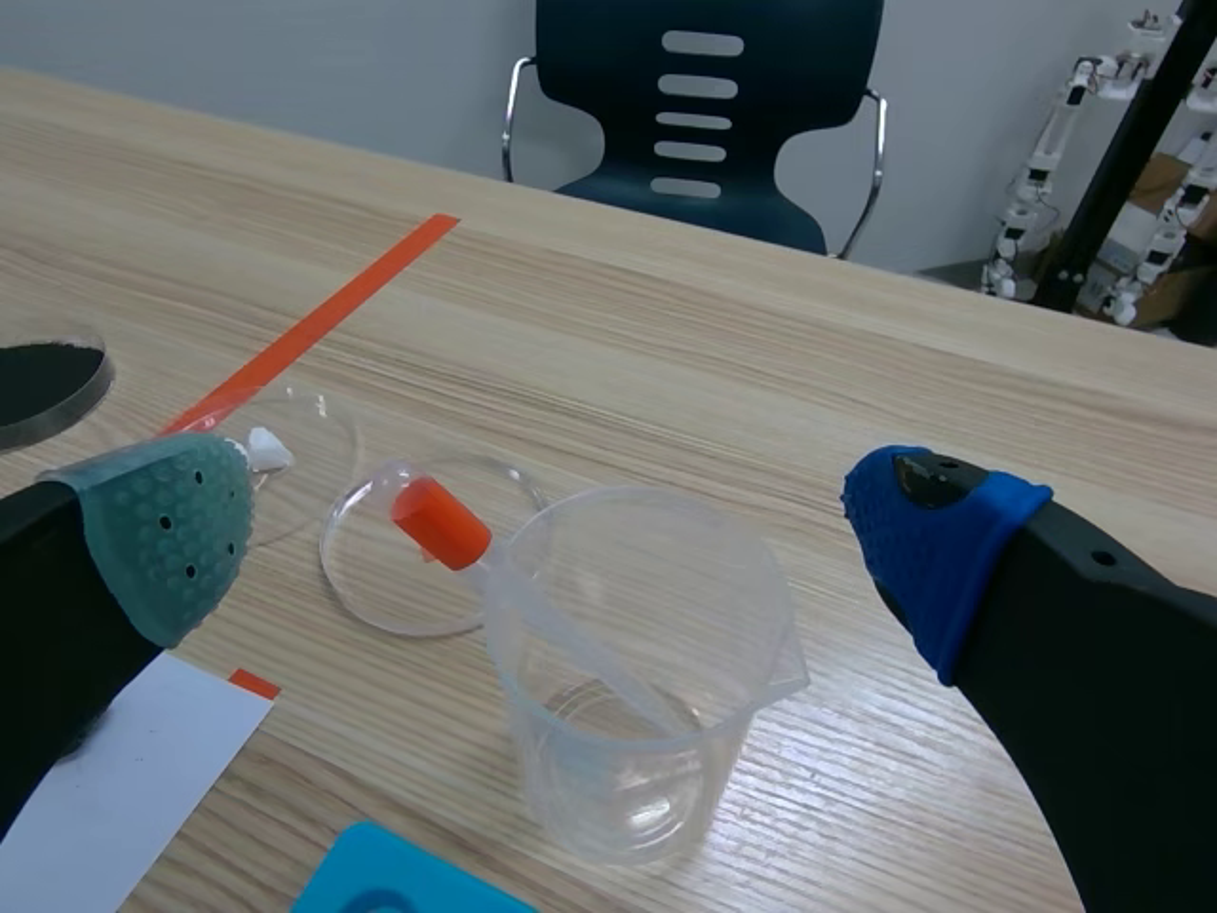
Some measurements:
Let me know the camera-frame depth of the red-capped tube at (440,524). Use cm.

16.2 cm

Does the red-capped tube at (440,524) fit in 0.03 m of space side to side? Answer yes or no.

Yes

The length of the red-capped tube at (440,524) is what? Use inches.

0.9 in

